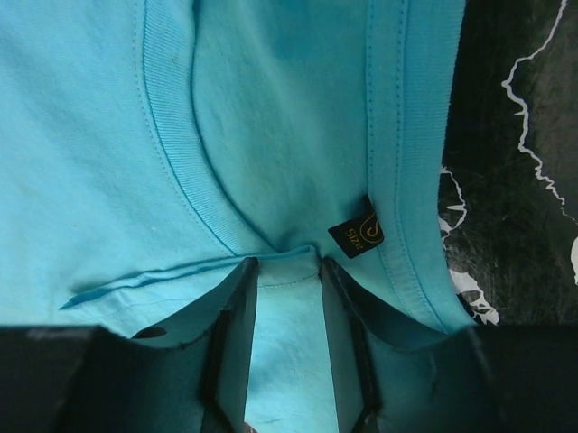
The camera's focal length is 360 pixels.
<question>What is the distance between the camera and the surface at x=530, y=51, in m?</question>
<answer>About 0.089 m from the camera.</answer>
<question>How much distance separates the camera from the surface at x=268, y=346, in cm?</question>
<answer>18.2 cm or so.</answer>
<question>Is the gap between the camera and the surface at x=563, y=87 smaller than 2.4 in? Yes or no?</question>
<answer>No</answer>
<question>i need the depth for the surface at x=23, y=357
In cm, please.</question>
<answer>Its depth is about 3.2 cm.</answer>
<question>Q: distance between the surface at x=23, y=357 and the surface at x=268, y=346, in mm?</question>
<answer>About 159 mm apart.</answer>
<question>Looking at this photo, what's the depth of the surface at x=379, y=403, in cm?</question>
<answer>Approximately 6.1 cm.</answer>
